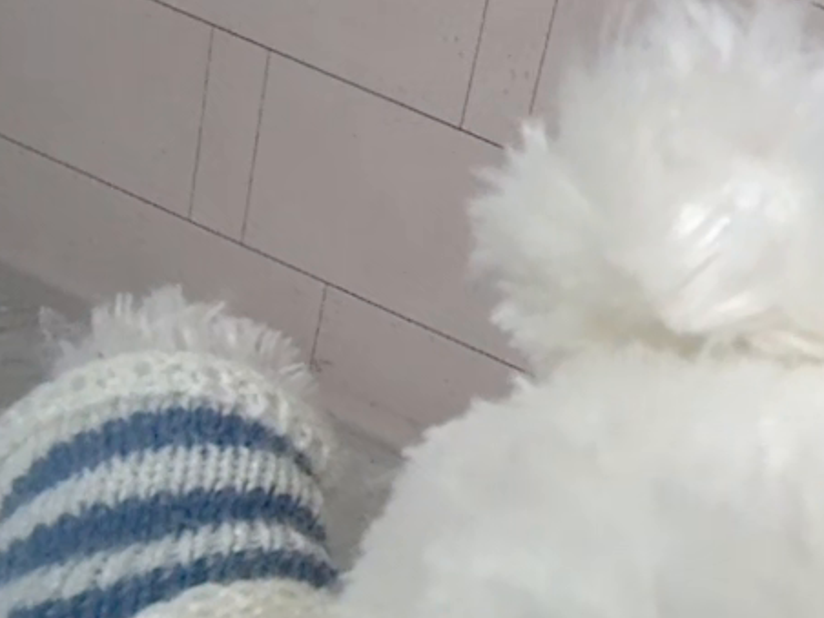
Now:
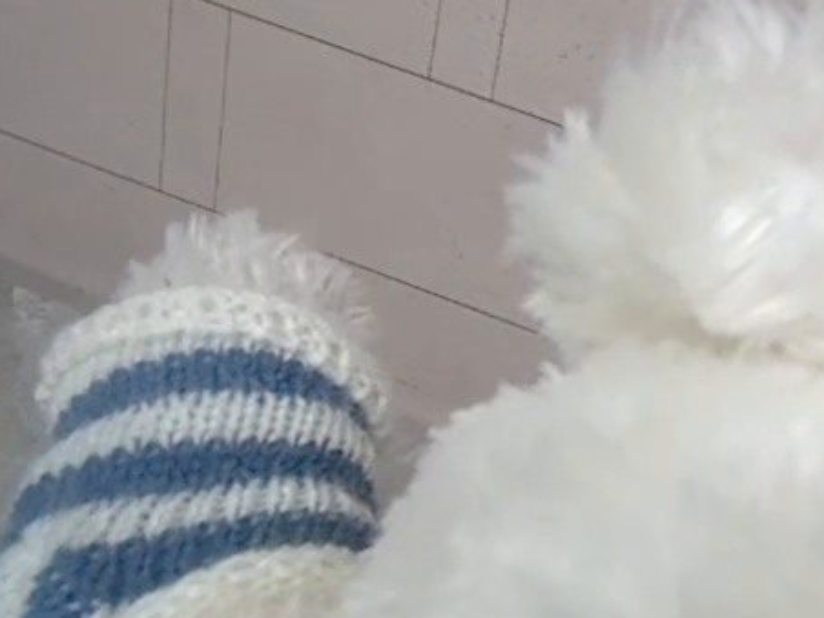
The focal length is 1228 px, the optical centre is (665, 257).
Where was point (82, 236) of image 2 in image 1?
[109, 259]
